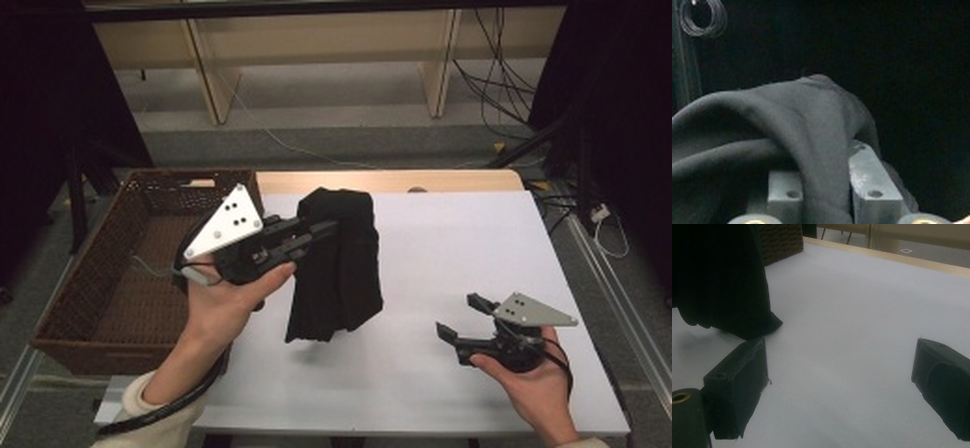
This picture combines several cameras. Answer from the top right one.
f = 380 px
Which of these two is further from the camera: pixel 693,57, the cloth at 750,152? pixel 693,57
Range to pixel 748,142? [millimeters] 102 millimeters
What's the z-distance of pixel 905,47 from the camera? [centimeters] 108.1 centimeters
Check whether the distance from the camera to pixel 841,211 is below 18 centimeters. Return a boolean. true
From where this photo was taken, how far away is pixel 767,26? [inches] 49.0 inches
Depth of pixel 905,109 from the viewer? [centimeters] 113.0 centimeters
